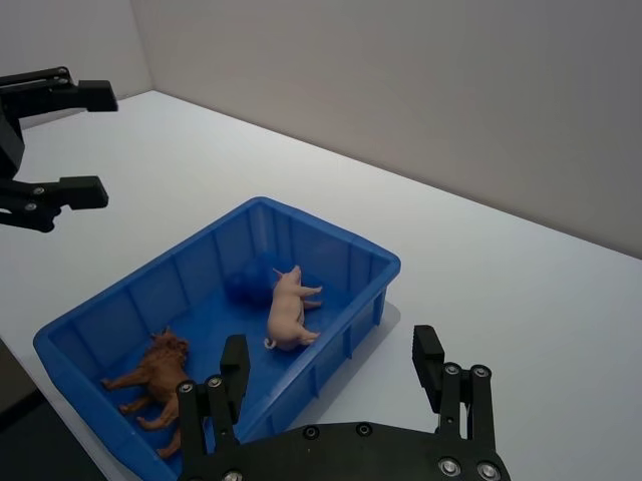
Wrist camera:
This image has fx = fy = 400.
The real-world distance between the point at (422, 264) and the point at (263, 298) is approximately 18.0 cm.
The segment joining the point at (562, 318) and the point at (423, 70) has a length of 33.0 cm.
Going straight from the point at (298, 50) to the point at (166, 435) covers 54.4 cm.
